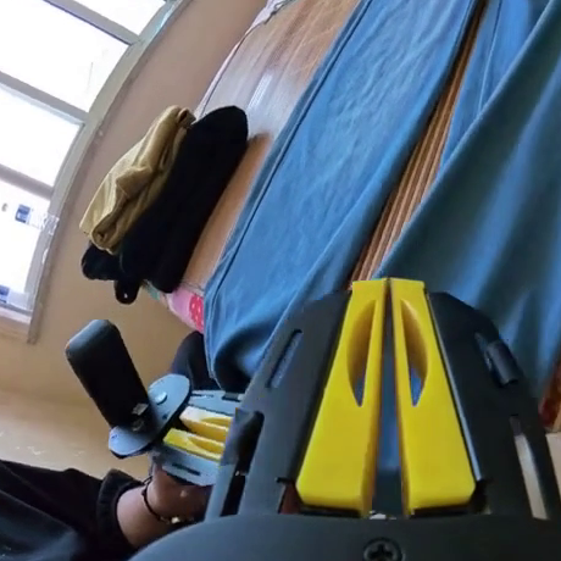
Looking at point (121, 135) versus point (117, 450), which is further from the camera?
point (121, 135)

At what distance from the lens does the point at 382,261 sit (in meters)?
0.243

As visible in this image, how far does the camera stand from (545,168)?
0.515ft

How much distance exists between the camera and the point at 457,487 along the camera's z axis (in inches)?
2.02

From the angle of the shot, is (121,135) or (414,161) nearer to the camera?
(414,161)

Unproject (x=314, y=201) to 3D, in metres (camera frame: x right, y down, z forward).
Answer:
(0.031, -0.078, 0.338)

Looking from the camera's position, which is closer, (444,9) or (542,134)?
(542,134)

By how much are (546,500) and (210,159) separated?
590mm

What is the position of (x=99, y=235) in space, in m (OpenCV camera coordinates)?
(-0.322, -0.076, 0.578)

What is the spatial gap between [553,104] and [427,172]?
4.22 inches

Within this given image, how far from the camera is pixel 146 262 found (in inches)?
23.44

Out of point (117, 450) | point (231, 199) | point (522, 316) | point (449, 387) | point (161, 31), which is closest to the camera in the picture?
point (449, 387)

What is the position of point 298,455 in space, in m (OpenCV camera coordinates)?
(0.002, 0.036, 0.066)

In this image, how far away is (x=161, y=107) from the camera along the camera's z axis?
4.451 ft

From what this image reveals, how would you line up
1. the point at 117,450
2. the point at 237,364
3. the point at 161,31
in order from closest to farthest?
the point at 117,450 < the point at 237,364 < the point at 161,31

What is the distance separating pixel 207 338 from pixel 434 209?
12.83 inches

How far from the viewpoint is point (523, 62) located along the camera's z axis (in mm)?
179

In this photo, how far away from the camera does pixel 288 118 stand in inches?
18.80

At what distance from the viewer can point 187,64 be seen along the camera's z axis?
4.367 ft

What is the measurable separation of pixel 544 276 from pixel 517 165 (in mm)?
78

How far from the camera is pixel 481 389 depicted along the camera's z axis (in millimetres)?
67

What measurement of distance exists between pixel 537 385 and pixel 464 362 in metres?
0.104

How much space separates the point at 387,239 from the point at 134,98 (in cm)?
145.9
